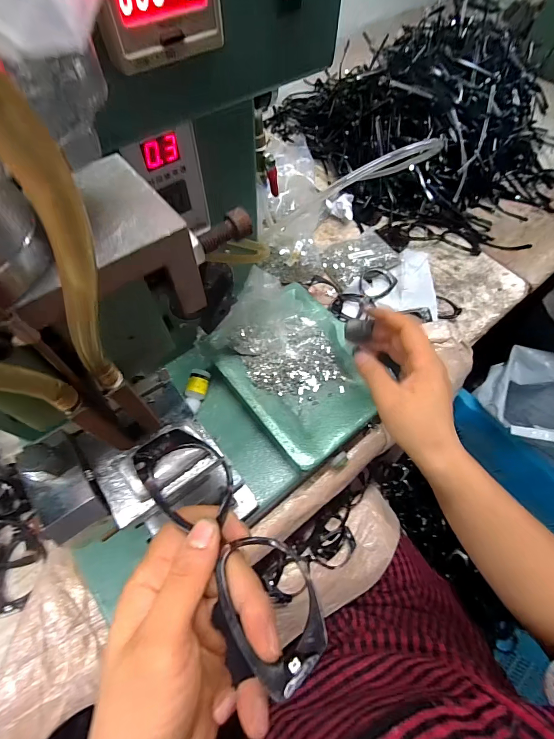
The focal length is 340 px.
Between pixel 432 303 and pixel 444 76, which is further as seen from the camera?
pixel 444 76

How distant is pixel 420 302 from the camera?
1.743ft

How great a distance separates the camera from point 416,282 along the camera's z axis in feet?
1.831

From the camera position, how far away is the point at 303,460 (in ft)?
1.101

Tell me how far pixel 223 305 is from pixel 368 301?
0.862ft

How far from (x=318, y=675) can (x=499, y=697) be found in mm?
153

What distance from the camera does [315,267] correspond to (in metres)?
0.544

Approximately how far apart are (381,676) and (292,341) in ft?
1.045

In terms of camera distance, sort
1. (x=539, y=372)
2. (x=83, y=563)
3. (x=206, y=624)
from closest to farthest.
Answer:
(x=206, y=624) < (x=83, y=563) < (x=539, y=372)

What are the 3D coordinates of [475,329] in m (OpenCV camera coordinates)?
(0.313, -0.063, 0.539)

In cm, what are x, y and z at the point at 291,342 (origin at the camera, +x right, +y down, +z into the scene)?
(1.7, -3.2, 40.5)

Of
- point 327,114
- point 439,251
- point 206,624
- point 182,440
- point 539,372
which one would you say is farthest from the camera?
point 539,372

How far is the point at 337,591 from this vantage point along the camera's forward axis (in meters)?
0.493

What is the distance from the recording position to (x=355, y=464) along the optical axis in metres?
0.417

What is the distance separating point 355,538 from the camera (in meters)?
0.545

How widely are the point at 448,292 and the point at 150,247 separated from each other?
56.8 cm

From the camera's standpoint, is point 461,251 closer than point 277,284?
No

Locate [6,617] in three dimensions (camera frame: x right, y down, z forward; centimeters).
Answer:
(-26.7, 24.5, 33.7)

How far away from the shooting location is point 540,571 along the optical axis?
281 millimetres

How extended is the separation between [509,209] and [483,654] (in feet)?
2.743

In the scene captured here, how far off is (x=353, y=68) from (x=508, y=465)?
3.612ft

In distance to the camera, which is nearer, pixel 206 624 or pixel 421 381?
pixel 206 624

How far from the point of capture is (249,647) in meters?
0.159
